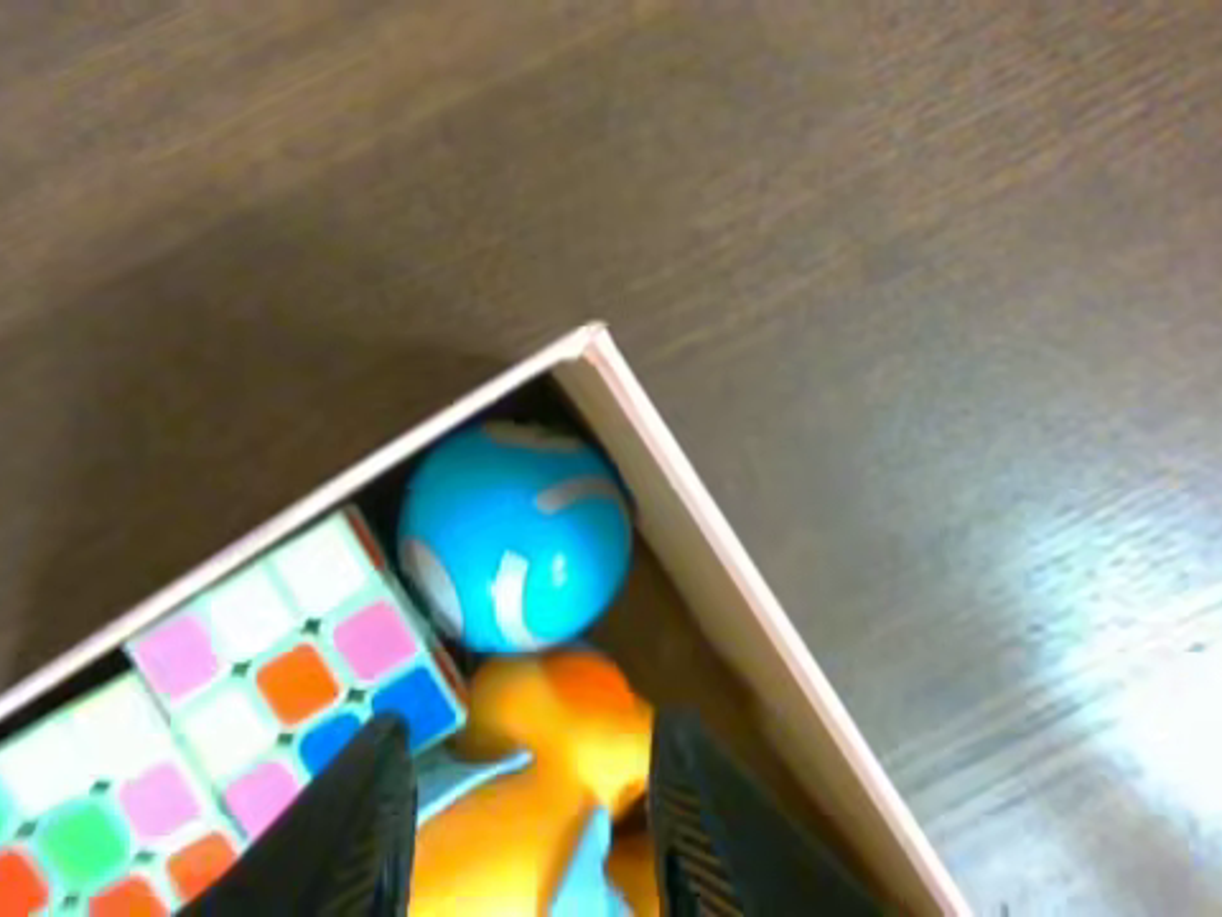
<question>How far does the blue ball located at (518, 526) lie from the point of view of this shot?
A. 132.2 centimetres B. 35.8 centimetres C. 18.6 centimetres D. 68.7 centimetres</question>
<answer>C. 18.6 centimetres</answer>
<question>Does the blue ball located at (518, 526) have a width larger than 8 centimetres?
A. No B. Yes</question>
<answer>A. No</answer>
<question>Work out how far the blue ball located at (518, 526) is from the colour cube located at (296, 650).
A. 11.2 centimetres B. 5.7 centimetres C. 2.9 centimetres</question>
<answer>B. 5.7 centimetres</answer>
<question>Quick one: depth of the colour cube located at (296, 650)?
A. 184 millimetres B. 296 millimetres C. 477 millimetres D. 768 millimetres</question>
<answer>A. 184 millimetres</answer>
